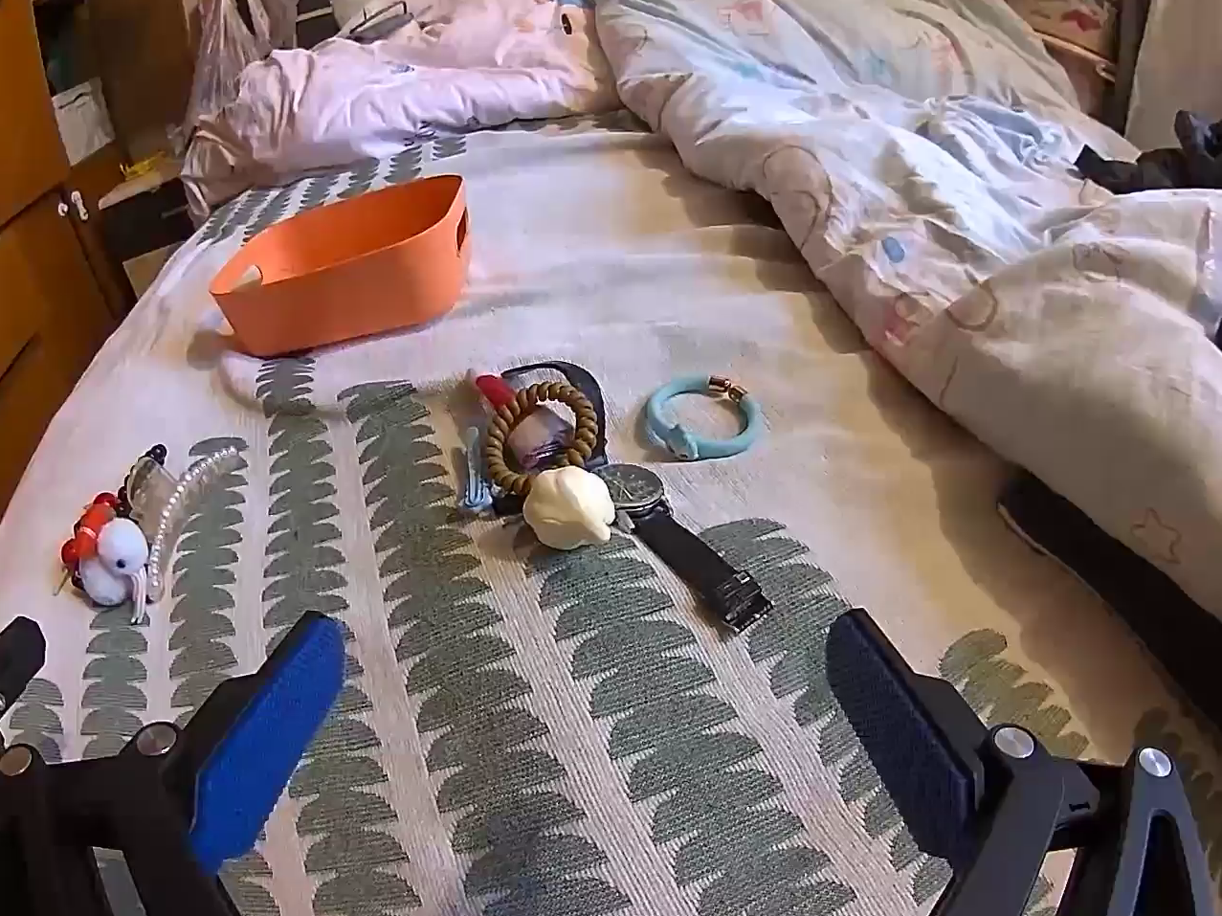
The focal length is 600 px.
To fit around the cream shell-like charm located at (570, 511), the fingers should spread 3.4 centimetres.
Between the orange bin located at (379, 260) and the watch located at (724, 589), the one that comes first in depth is the watch.
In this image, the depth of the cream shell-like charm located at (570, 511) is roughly 22.4 centimetres.
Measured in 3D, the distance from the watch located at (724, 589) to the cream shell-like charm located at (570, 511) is 6.6 centimetres.
